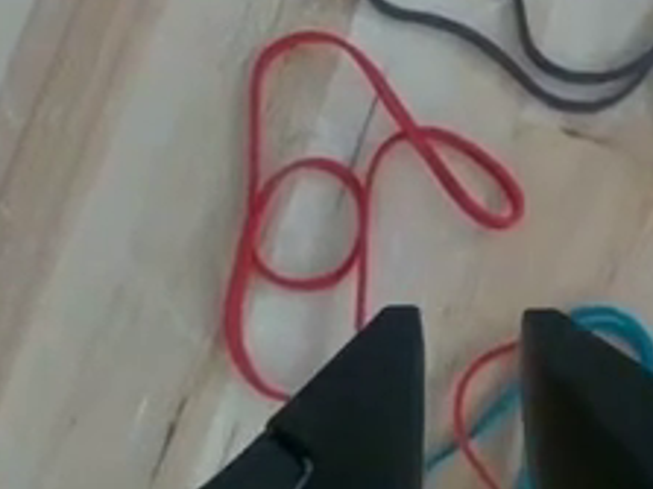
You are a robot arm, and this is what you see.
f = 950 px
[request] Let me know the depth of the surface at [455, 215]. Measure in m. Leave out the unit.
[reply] 0.219
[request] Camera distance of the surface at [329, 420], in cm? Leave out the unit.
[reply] 7.7
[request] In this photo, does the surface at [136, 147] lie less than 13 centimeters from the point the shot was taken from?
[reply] no
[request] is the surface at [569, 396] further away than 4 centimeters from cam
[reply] yes
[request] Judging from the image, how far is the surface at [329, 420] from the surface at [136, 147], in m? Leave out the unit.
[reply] 0.156
